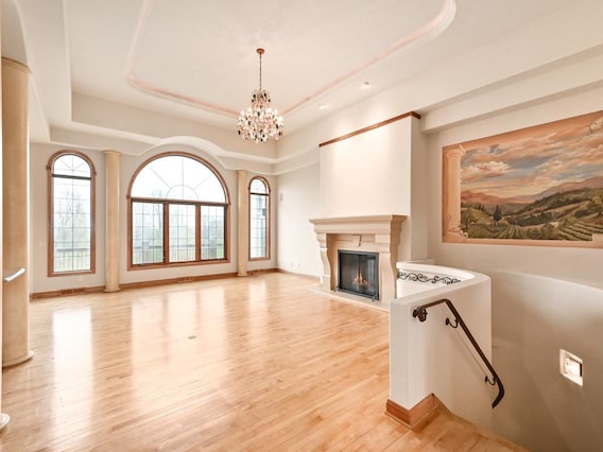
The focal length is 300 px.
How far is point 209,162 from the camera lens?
8.73m

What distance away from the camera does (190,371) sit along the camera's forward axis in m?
3.09

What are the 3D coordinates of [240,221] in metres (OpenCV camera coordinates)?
(-1.91, -0.15, 9.14)

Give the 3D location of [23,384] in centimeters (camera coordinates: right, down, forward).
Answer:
(-271, 155, 281)

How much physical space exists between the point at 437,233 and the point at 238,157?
5989 mm

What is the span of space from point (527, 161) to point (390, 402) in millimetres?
4228

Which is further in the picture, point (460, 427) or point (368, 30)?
point (368, 30)

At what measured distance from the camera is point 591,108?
13.2 feet

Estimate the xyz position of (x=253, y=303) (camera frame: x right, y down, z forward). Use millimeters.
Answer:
(-968, 1553, 5867)

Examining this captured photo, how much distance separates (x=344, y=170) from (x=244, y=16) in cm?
377

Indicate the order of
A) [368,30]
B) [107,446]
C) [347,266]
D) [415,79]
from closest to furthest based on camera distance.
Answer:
1. [107,446]
2. [368,30]
3. [415,79]
4. [347,266]

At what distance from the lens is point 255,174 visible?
383 inches

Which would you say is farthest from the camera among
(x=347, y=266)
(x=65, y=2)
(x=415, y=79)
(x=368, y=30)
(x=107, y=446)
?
(x=347, y=266)

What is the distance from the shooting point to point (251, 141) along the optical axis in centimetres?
864

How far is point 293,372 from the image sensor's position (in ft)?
10.1

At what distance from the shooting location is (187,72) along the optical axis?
526cm

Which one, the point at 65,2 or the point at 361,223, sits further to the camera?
the point at 361,223

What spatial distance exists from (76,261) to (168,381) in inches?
219

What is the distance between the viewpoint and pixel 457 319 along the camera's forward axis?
8.86 ft

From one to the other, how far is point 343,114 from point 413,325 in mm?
5602

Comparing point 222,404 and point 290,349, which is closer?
point 222,404

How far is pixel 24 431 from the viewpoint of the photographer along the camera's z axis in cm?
215

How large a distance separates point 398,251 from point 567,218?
2461mm
